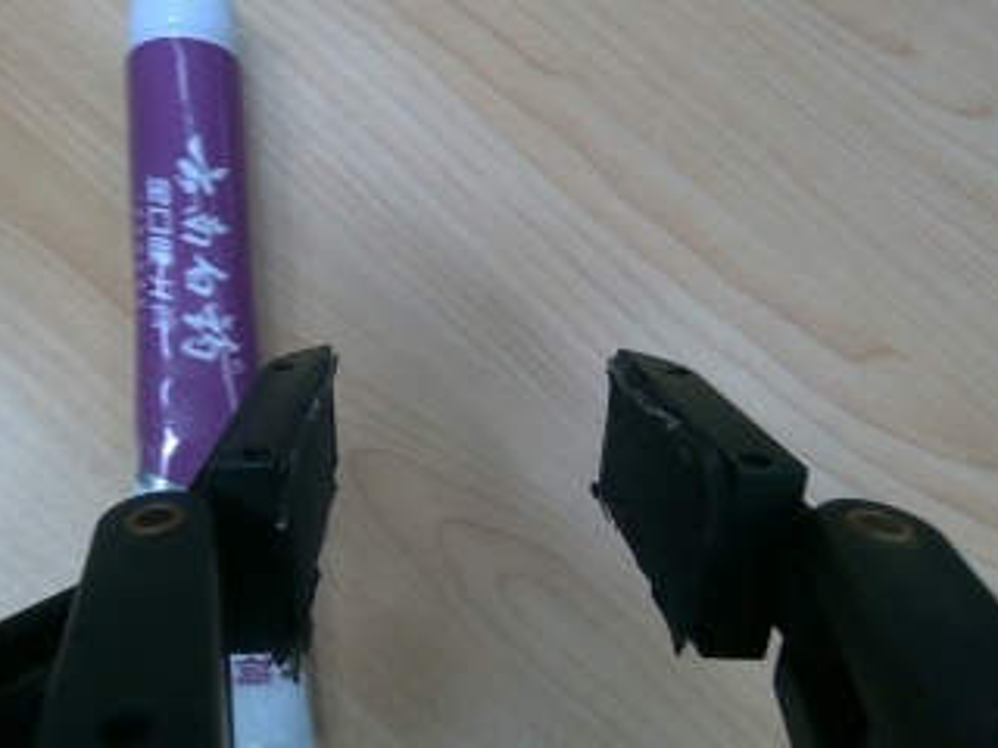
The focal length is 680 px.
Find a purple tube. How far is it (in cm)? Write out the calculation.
Position in the image: (198, 338)
Opposite edges: (136, 263), (248, 260)
Span in pixels = √((248 - 136)² + (263 - 260)²) = 112 px
Actual span ≈ 2.6 cm
Distance = focal length · actual span / span in pixels = 680 · 2.6 / 112 = 15.8 cm
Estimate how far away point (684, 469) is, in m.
0.080
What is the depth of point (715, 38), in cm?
21.9
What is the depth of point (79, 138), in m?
0.187
